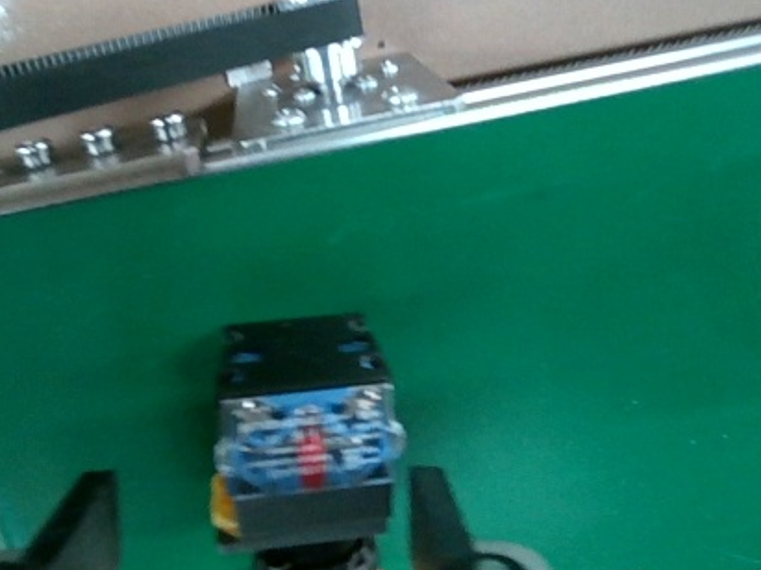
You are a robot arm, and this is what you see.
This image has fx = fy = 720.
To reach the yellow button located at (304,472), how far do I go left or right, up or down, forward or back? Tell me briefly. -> 9 millimetres to the right, 18 millimetres up and 26 millimetres back.
